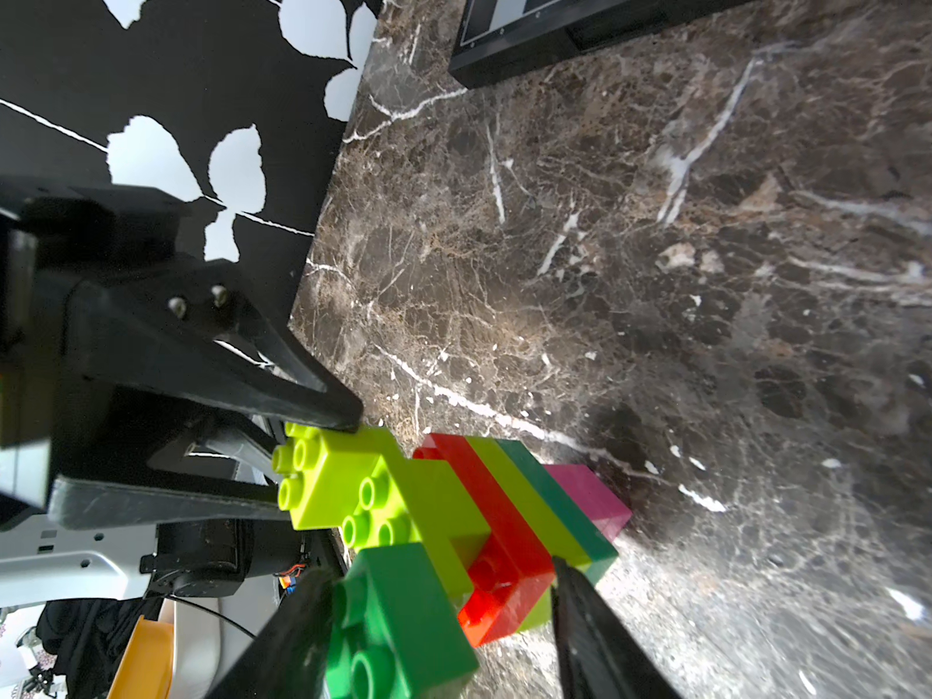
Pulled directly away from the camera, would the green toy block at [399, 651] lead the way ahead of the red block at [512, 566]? no
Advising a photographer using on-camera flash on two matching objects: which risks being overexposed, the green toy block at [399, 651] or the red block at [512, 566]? the green toy block
